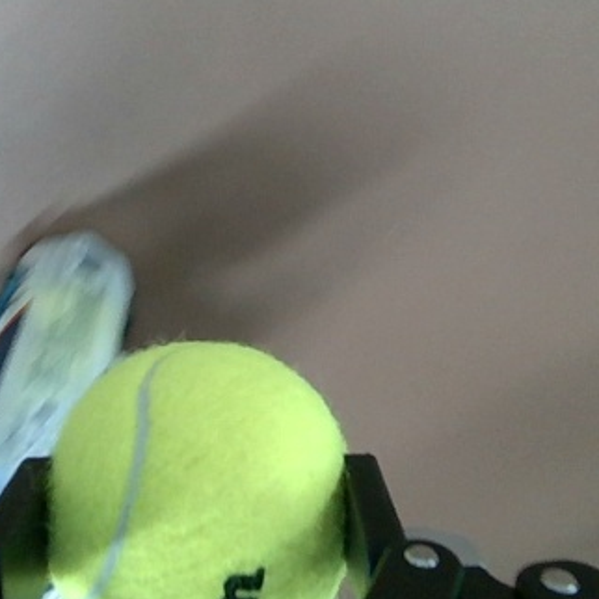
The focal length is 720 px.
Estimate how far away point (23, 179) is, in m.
0.420
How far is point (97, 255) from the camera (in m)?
0.428
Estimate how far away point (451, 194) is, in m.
0.419
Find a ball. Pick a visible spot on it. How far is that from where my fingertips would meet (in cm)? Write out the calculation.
Where the fingertips would meet: at (199, 484), depth ≈ 16.4 cm
Ball: at (198, 492), depth ≈ 12.5 cm
Ahead = object depth - fingertip depth = 12.5 - 16.4 = -3.9 cm
Right of the fingertips ≈ 0.2 cm
Down from the fingertips ≈ -1.3 cm
Straight-line distance = √(ahead² + right² + down²) = √((-3.9)² + 0.2² + (-1.3)²) = 4.1 cm
